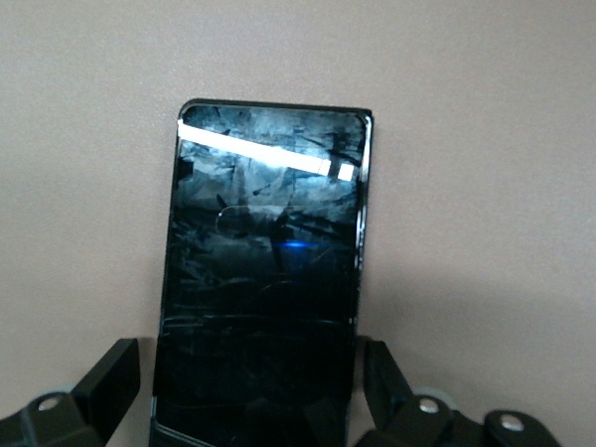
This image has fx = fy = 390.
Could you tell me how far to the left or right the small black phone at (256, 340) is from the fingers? right by 0.002m
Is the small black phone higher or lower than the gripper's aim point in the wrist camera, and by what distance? up by 0.016m
